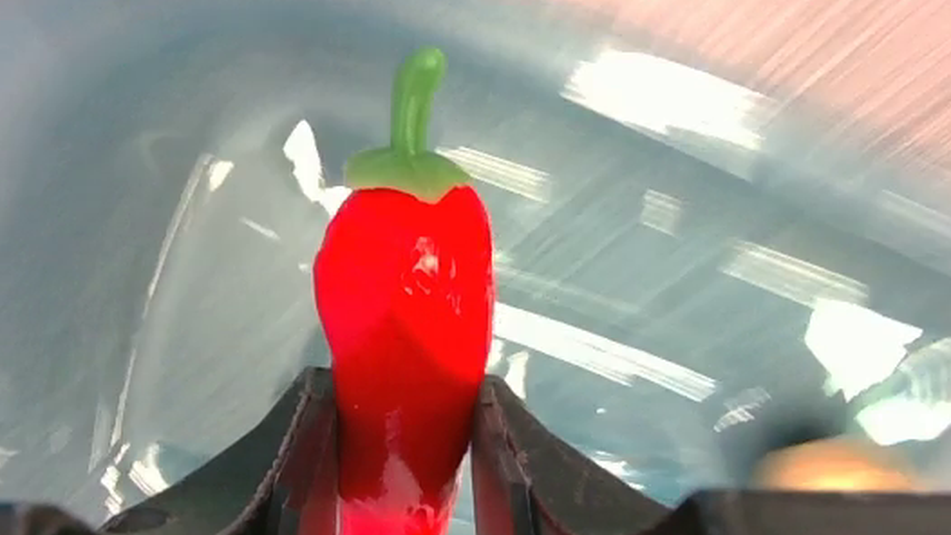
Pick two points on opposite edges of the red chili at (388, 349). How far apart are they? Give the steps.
Real span ≈ 2.7 cm
Edge pixels: (331, 352), (488, 346)
Apparent span = √((488 − 331)² + (352 − 346)²) = 157 px
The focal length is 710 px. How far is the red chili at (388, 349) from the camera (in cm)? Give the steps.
Distance from the camera = focal length × real span ÷ apparent span = 710 × 2.7 ÷ 157 = 12.2 cm
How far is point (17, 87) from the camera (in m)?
0.201
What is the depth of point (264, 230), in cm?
22.3
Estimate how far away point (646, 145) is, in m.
0.215
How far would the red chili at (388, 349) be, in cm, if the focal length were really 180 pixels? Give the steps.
Distance from the camera = focal length × real span ÷ apparent span = 180 × 2.7 ÷ 157 = 3.1 cm
